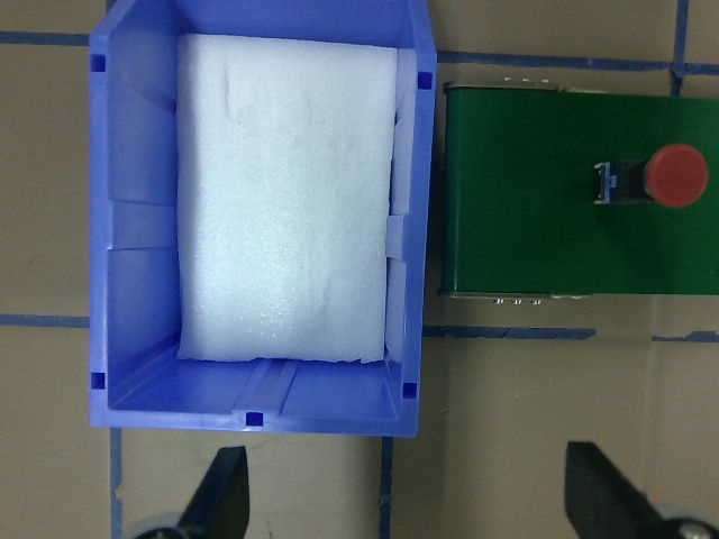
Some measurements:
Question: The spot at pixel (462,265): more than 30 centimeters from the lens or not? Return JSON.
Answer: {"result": true}

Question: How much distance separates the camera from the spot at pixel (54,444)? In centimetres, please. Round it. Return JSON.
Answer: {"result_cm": 46}

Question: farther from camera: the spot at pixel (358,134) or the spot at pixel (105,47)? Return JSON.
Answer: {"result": "spot at pixel (358,134)"}

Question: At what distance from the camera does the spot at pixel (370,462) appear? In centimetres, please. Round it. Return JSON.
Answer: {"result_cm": 47}

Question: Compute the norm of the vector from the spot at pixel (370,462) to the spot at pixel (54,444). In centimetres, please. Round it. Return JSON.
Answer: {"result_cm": 28}

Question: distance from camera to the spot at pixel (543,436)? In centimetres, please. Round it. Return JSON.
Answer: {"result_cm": 47}

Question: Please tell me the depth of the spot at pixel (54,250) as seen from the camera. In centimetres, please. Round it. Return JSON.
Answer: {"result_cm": 44}

